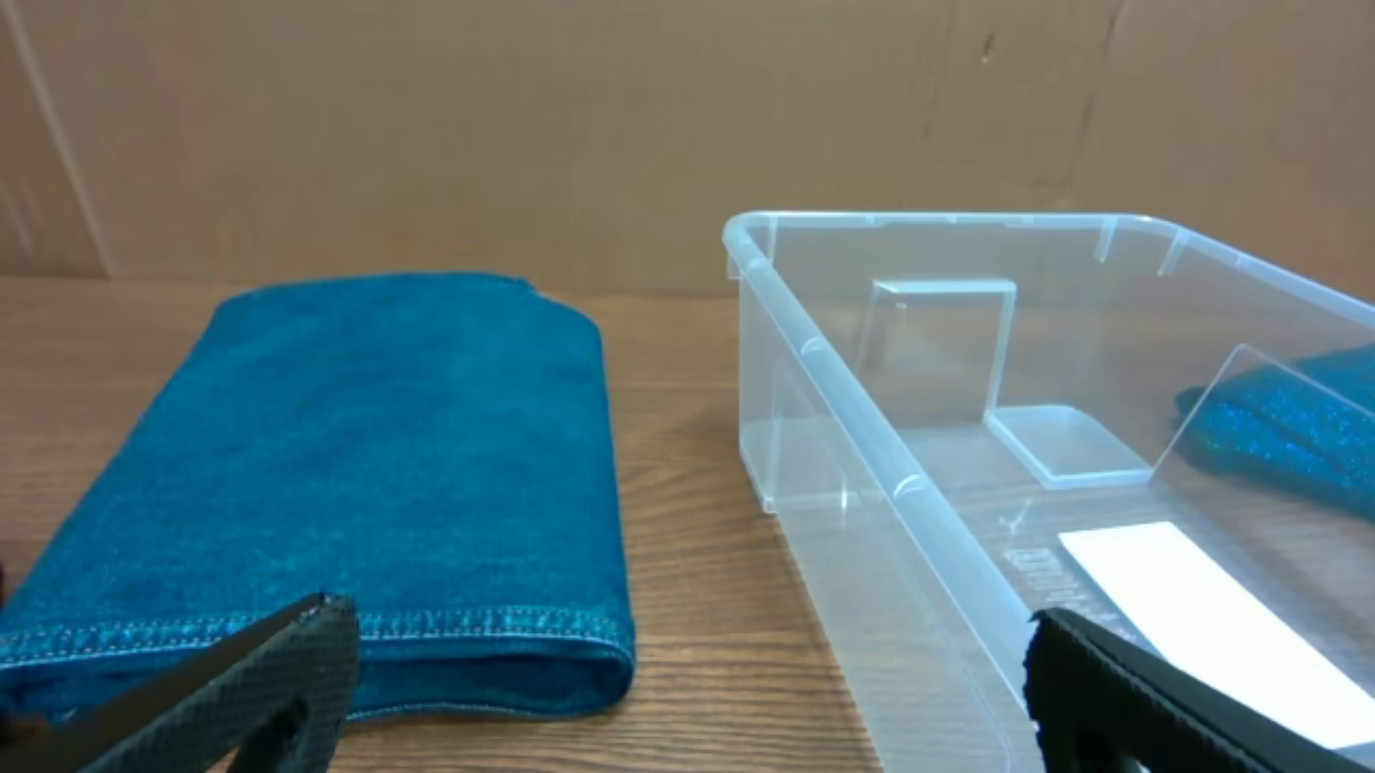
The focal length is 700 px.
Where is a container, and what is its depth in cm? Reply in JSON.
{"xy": [991, 355], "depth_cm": 43.7}
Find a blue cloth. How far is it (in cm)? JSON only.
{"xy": [366, 458], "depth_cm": 30.2}
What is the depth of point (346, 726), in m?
0.256
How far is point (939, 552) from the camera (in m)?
0.159
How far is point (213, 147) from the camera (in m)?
0.542
